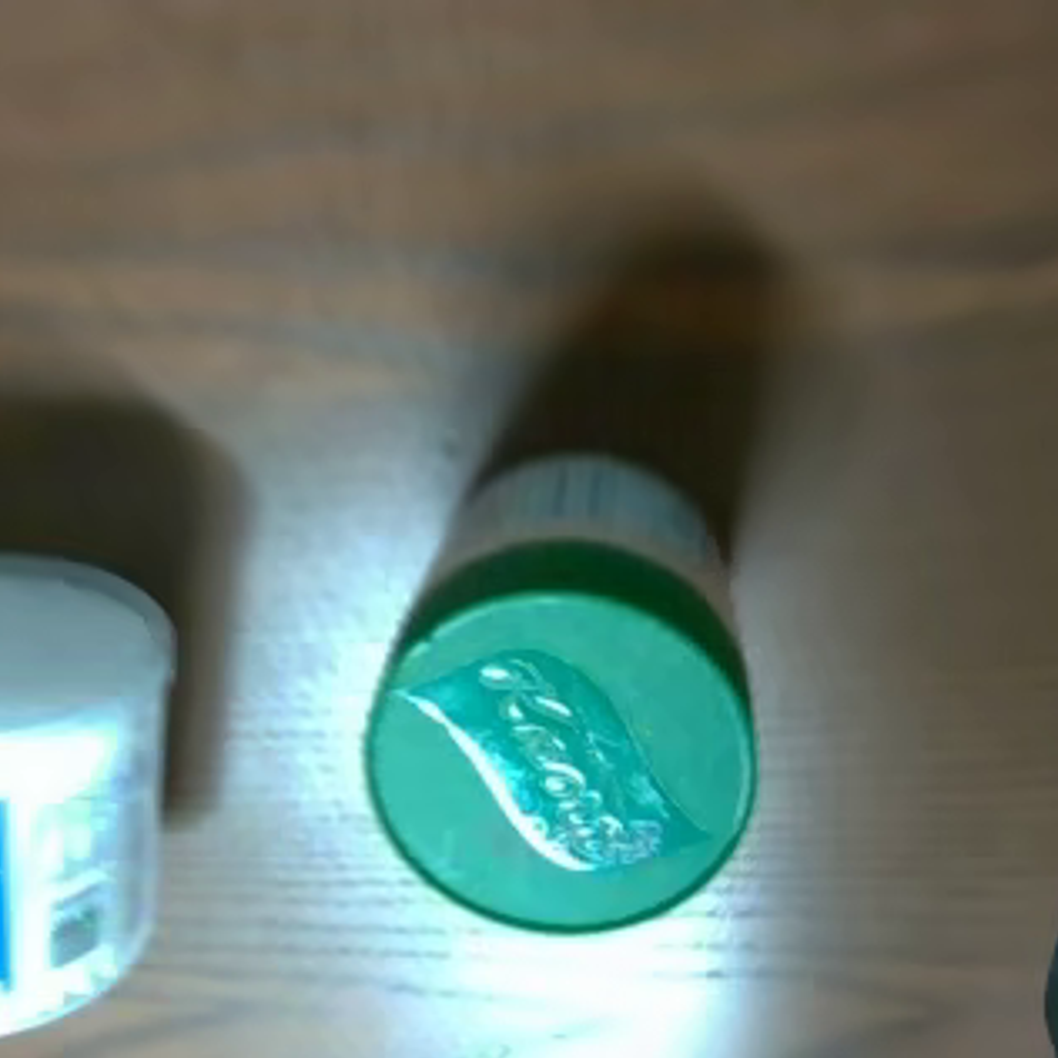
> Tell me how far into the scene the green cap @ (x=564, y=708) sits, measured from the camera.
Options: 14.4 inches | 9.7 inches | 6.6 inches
6.6 inches
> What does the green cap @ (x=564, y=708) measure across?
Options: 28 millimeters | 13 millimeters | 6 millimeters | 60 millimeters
60 millimeters
